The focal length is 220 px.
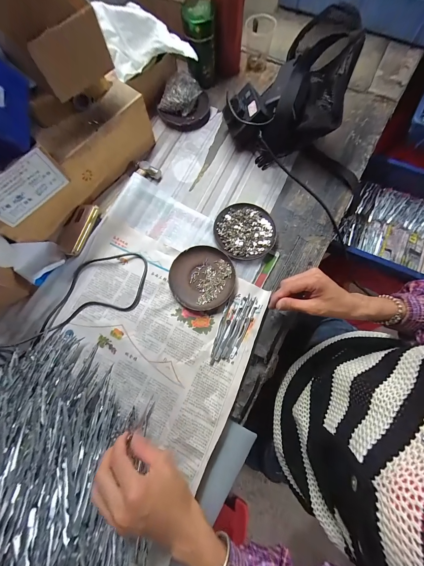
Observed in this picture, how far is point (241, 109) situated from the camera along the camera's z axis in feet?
1.392

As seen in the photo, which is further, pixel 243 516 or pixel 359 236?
pixel 243 516

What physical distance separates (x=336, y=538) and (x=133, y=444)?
0.321m

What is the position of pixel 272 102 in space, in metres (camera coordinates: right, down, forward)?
(0.108, -0.324, 0.403)

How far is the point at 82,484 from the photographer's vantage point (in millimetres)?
316

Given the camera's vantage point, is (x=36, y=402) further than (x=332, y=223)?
No

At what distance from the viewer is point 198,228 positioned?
0.438 m

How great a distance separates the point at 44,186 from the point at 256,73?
0.535m

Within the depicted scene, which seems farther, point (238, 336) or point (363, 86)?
point (363, 86)

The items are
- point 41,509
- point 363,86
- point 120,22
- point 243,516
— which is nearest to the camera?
point 41,509

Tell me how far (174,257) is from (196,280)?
6.3 cm

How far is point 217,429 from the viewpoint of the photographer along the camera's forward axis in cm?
34.2

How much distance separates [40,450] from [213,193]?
50.9 cm

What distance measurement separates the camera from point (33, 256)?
0.401 meters

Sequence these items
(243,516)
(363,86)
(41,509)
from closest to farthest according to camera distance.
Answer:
(41,509), (363,86), (243,516)

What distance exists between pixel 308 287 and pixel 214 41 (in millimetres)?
567

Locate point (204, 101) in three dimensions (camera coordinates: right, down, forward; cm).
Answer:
(-1.7, -40.3, 49.7)

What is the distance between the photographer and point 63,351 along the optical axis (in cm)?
37.4

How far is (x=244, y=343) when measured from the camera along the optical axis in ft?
1.218

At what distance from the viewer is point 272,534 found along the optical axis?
790 mm

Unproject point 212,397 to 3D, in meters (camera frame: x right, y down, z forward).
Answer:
(0.001, 0.183, 0.359)

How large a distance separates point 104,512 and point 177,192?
1.590 ft

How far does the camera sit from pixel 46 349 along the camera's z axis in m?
0.370
